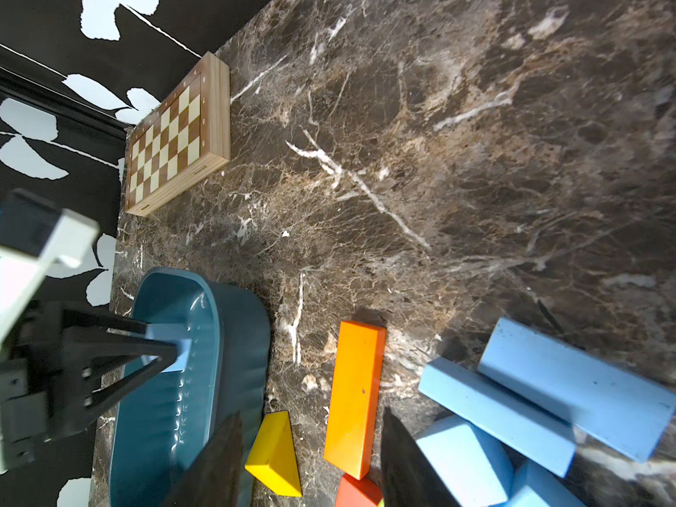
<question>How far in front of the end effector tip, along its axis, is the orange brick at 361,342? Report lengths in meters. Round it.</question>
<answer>Roughly 0.08 meters.</answer>
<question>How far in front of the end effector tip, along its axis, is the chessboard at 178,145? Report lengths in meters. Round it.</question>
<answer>Roughly 0.32 meters.</answer>
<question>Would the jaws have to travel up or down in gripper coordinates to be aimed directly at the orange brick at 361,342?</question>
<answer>Down.</answer>
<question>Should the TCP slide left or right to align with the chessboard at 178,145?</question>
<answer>Left.</answer>
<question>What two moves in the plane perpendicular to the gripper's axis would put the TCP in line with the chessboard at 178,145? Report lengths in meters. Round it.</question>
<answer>Left: 0.17 meters and up: 0.05 meters.</answer>
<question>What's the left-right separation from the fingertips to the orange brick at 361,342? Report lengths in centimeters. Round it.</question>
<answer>Right: 3 centimeters.</answer>
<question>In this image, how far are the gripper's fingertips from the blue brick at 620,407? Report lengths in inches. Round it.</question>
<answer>Roughly 5 inches.</answer>
